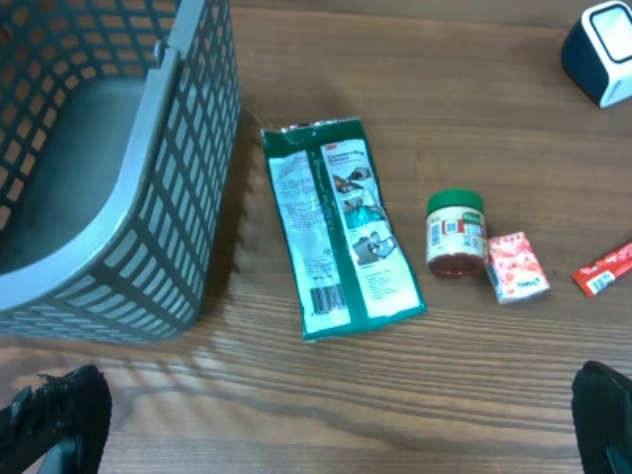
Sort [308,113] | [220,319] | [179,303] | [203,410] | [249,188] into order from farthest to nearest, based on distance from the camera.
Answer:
1. [308,113]
2. [249,188]
3. [220,319]
4. [203,410]
5. [179,303]

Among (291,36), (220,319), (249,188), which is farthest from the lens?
(291,36)

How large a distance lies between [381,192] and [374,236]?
7.7 cm

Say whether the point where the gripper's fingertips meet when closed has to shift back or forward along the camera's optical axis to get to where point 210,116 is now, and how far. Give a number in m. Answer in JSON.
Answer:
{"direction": "forward", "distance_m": 0.303}

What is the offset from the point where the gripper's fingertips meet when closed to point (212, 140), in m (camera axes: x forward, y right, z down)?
(0.329, -0.106, -0.128)

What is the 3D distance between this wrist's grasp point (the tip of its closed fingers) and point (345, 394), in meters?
0.373

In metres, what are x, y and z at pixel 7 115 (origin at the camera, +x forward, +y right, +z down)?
(0.511, -0.348, -0.138)

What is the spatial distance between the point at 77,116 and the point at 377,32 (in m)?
0.462

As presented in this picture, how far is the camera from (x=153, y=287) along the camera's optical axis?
32.8 centimetres

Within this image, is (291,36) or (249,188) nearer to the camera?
(249,188)

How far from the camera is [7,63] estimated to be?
0.508 m

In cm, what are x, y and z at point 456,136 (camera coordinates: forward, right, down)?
(58.8, 19.8, -14.2)

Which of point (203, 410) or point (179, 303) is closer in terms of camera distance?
point (179, 303)

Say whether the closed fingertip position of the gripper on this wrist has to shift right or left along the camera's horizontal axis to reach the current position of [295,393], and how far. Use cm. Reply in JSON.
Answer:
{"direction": "left", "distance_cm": 2.7}

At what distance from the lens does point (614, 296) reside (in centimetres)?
47.3

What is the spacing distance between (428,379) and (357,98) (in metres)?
0.404

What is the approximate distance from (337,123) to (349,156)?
61 mm

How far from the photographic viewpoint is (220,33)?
1.295 ft

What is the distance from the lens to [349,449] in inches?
16.56

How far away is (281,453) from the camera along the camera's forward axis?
1.388 ft

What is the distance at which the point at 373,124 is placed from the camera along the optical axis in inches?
23.76

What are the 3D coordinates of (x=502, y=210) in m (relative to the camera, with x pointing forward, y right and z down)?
(0.532, 0.240, -0.035)

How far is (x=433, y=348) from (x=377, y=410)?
0.296 ft

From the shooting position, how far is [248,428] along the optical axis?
43.5cm

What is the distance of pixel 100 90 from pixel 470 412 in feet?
2.050

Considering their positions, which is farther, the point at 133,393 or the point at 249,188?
the point at 249,188

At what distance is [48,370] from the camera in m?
0.473
